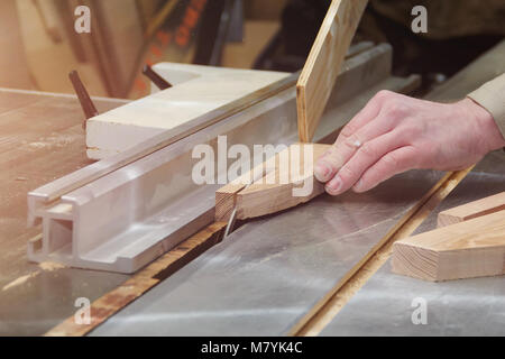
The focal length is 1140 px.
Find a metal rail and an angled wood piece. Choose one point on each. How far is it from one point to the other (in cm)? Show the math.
Metal rail: at (163, 183), depth ≈ 121.4 cm
Angled wood piece: at (272, 186), depth ≈ 121.6 cm
Offset across the image ≈ 11.6 cm
Depth offset = 121.6 - 121.4 = 0.2 cm
Straight-line distance = √(offset across the image² + depth offset²) = √(11.6² + 0.2²) = 11.6 cm
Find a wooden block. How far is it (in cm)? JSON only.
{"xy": [172, 106], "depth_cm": 138.4}
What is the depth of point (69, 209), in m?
1.091
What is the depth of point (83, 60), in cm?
150.7
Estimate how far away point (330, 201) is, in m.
1.269
